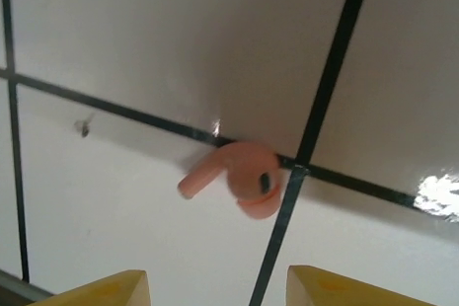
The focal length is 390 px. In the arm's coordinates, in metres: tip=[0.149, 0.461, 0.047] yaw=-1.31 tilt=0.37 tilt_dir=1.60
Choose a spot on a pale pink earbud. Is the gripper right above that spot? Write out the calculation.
Pale pink earbud: pixel (251, 163)
Where the gripper would land: (253, 217)
Error right in the picture ≈ 0.002 m
Error up in the picture ≈ 0.023 m
Picture right, in the arm's axes = (cos(yaw), sin(yaw)) = (cos(-1.31), sin(-1.31)) = (0.258, -0.966)
Picture up, in the arm's axes = (-sin(yaw), cos(yaw)) = (0.966, 0.258)
Move = error right × picture right + error up × picture up = 0.002 × (0.258, -0.966) + 0.023 × (0.966, 0.258) = (0.023, 0.004) m
New position = tip + move = (0.149, 0.461) + (0.023, 0.004) = (0.172, 0.465) m
Length of the move = √(0.023² + 0.004²) = 0.023 m
Lined up (within 0.02 m)? 0.023 ≥ 0.02, so no
